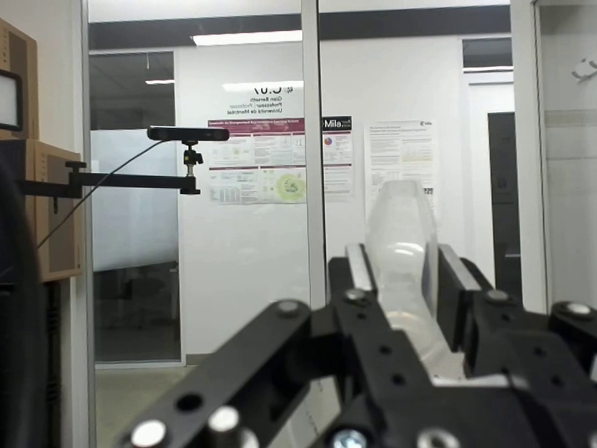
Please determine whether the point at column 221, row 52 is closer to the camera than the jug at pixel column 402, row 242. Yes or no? no
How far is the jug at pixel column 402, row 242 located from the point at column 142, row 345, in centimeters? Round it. approx. 305 centimeters
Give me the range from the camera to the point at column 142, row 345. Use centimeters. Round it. approx. 293 centimeters
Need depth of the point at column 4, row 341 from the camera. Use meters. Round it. approx. 1.50 meters
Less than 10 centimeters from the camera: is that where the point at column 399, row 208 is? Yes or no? no
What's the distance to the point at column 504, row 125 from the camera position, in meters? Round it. approx. 2.85 meters
